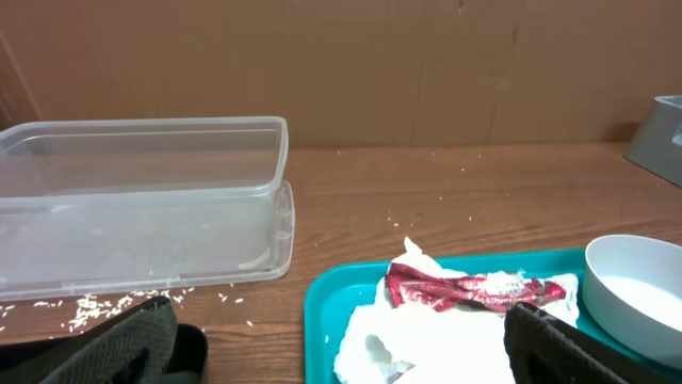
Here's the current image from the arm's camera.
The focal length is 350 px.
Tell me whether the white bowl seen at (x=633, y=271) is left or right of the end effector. Confirmed: right.
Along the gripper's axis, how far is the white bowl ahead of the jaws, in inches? 7.5 in along the approach axis.
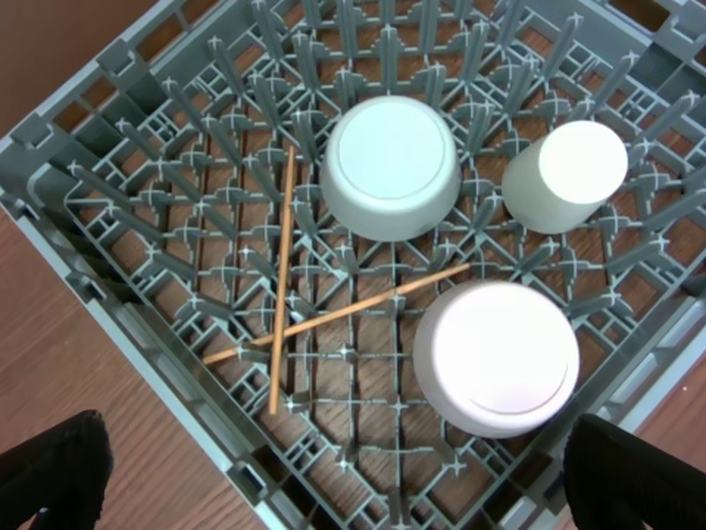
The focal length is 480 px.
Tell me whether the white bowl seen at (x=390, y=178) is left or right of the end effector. Confirmed: right.
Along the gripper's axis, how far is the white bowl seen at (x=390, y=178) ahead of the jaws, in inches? 10.9 in along the approach axis.
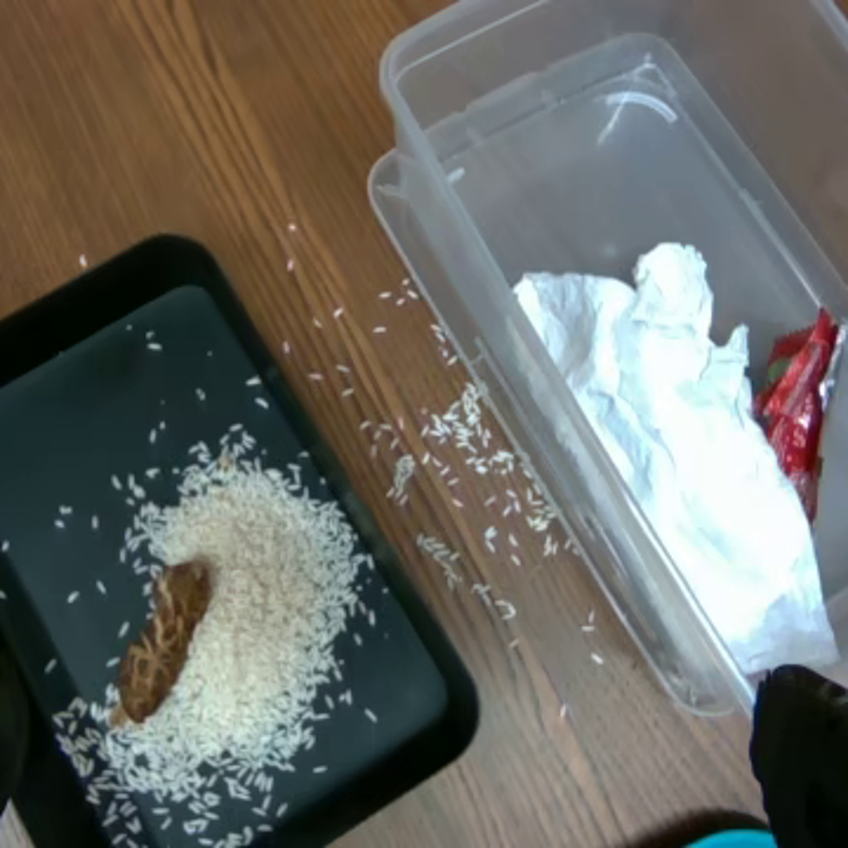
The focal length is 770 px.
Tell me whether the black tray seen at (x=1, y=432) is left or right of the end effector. Confirmed: left.
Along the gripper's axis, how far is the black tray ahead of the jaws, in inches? 10.5 in along the approach axis.
